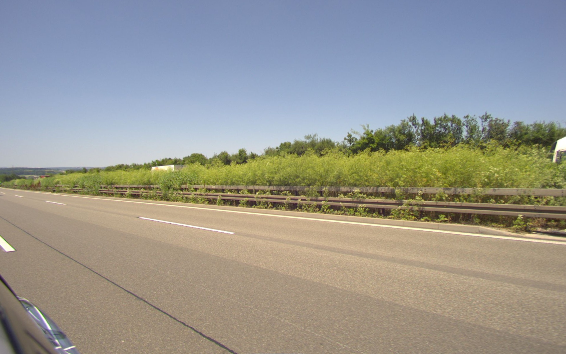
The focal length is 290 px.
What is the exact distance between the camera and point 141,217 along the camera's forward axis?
41.0ft

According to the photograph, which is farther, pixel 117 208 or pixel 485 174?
pixel 117 208

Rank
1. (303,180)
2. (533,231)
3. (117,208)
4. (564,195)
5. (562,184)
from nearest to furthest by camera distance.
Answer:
(564,195) < (533,231) < (562,184) < (303,180) < (117,208)

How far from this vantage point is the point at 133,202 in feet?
74.0

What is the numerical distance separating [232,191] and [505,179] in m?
12.0

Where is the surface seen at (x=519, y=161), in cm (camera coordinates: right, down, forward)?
(663, -39, 810)

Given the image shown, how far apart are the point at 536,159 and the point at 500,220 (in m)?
2.03

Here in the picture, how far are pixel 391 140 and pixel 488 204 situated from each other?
97.0ft

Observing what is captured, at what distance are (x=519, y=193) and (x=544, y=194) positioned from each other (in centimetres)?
52

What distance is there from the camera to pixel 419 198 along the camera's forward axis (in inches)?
364

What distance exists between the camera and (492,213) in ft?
26.7

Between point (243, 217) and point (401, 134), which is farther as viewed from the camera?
point (401, 134)

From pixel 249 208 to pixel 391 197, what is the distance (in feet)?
22.0

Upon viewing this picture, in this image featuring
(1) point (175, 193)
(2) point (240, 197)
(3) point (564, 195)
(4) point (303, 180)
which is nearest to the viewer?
(3) point (564, 195)

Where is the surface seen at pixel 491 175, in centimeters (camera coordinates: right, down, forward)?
(623, -2, 859)

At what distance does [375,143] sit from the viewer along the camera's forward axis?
3714 cm

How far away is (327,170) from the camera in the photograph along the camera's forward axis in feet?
39.1

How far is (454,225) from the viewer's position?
8.37 m

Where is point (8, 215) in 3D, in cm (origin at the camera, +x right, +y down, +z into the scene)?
(-1312, 185, 1427)

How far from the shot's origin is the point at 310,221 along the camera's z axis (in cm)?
1072

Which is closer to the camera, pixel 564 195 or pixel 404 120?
pixel 564 195

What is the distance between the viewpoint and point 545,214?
7458 mm

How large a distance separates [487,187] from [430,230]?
2.46 metres
